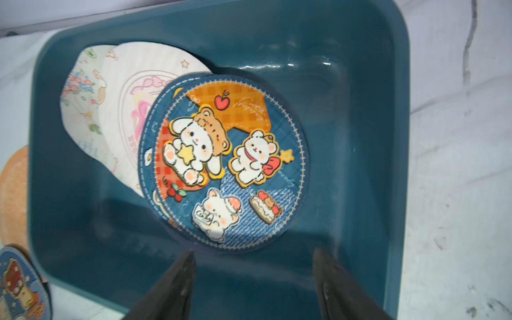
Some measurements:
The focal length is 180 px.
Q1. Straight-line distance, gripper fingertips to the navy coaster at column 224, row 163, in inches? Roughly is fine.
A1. 4

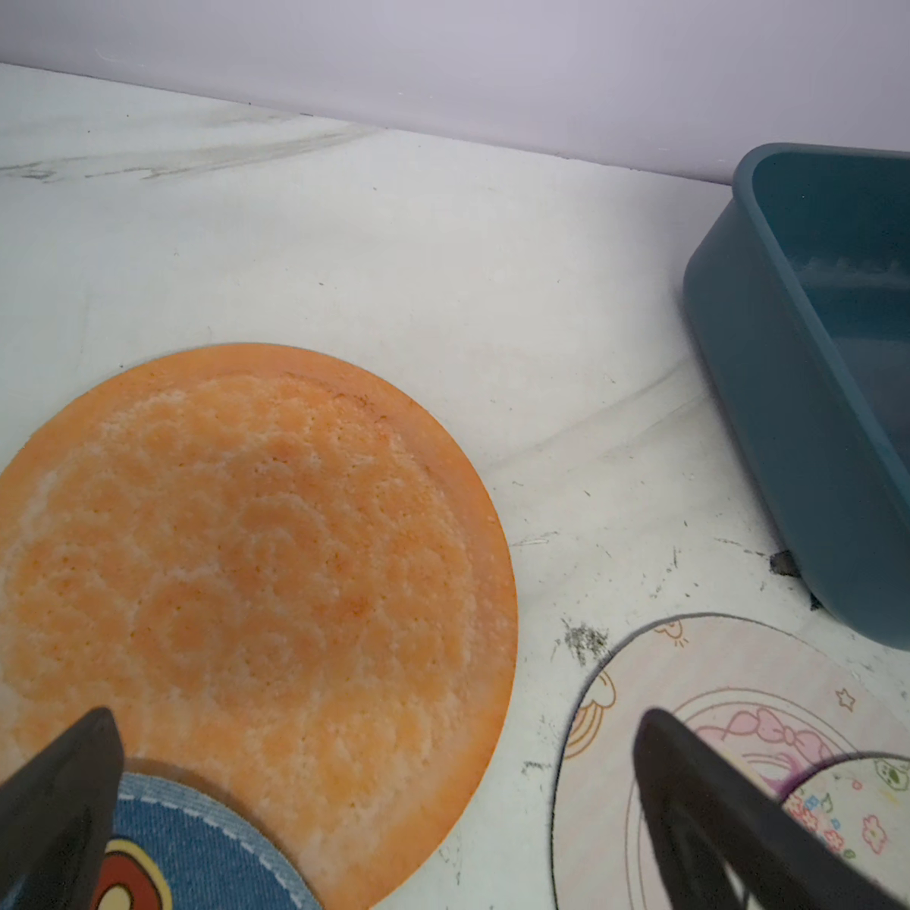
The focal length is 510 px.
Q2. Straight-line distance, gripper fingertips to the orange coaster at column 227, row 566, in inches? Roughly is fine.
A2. 5

